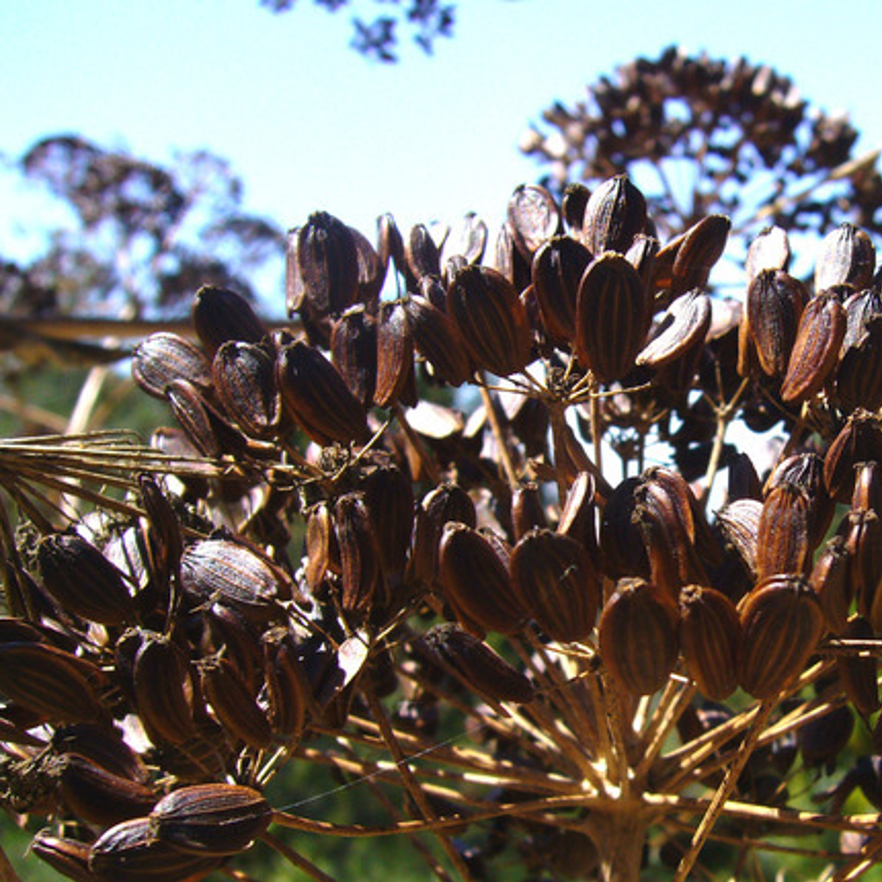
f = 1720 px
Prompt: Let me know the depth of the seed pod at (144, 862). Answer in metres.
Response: 0.178 metres

